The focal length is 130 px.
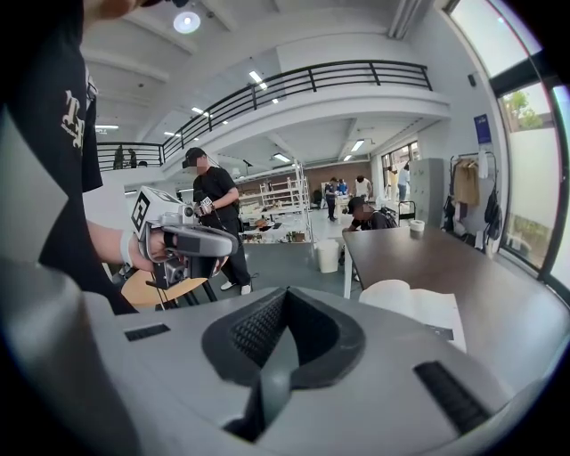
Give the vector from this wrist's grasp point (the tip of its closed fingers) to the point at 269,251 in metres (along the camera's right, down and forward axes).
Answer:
(-0.374, 0.520, 2.676)

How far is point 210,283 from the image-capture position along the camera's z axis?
1864 mm

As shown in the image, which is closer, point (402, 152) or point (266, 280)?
point (266, 280)

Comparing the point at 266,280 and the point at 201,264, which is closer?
the point at 201,264

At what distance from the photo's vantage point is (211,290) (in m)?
1.291

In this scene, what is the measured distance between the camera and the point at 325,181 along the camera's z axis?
17.650 feet

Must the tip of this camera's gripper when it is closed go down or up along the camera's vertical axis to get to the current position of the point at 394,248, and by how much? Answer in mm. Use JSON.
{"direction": "down", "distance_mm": 86}

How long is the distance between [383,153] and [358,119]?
3589 millimetres

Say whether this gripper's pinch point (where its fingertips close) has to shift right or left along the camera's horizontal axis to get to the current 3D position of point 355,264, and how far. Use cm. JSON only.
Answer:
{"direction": "right", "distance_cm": 34.3}

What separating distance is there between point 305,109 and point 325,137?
1.998 metres

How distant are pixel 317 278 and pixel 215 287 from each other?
1.485m

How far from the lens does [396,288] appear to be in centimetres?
33.9

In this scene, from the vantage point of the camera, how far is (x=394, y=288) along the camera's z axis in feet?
1.124

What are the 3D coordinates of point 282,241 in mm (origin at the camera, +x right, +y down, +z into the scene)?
(-119, 435, 3337)

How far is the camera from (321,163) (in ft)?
17.369

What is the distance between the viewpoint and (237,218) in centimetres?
146.2

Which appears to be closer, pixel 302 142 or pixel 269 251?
pixel 269 251

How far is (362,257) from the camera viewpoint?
650 mm

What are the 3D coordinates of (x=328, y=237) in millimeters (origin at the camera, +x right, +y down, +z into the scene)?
(1068, 341, 3445)

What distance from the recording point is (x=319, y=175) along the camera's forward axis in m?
5.450

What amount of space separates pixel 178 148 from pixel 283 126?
378.3 centimetres

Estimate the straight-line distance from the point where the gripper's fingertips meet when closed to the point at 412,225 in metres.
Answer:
1.208

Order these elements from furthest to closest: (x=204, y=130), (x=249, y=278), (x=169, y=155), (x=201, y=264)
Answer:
1. (x=169, y=155)
2. (x=204, y=130)
3. (x=249, y=278)
4. (x=201, y=264)

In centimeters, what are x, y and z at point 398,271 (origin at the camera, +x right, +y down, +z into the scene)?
(49.3, 20.8, 48.2)

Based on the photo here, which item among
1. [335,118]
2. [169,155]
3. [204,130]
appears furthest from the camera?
[169,155]

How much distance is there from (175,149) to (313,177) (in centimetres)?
547.9

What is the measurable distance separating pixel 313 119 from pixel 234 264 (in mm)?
2649
